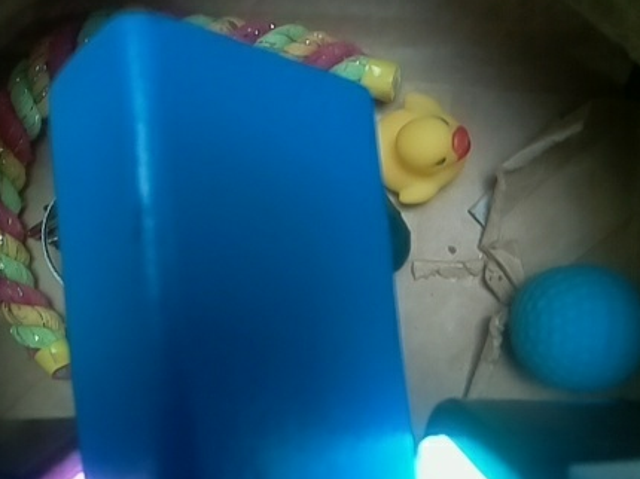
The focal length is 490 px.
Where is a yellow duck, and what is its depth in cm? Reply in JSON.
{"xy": [424, 145], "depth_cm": 14.4}
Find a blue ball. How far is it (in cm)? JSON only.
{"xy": [579, 326], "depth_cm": 14.0}
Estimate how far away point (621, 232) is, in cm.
16.1
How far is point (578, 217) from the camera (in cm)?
16.4
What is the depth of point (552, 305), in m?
0.15
